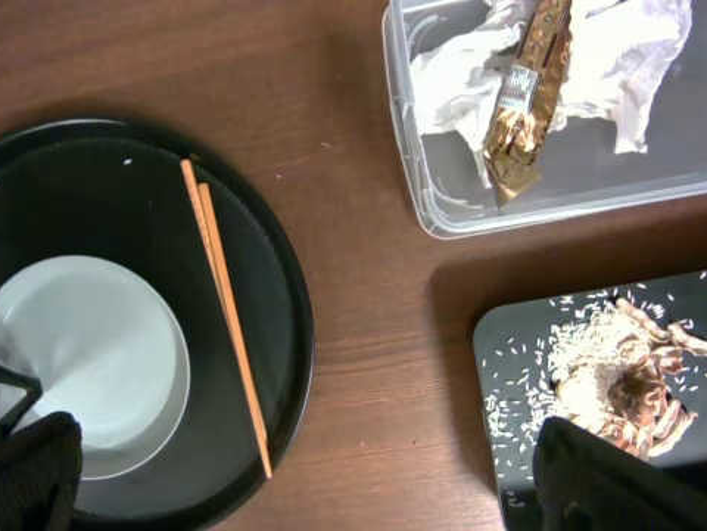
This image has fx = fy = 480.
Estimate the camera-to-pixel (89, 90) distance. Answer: 0.379 meters
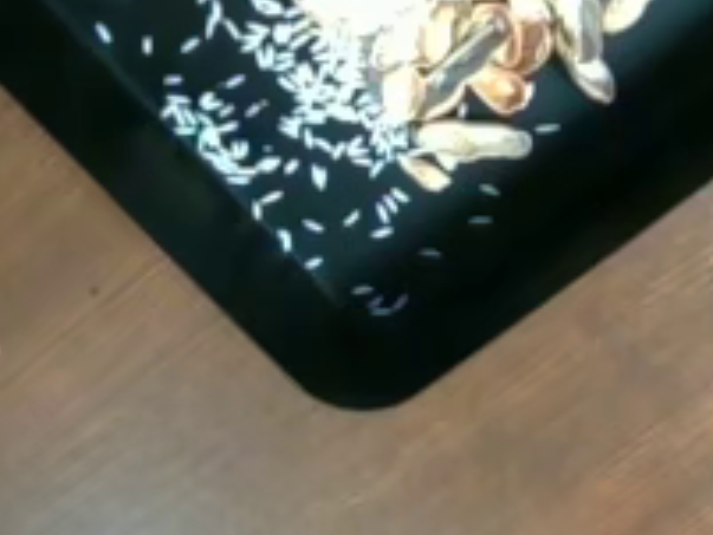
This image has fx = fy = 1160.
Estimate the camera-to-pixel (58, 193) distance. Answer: 0.363 meters
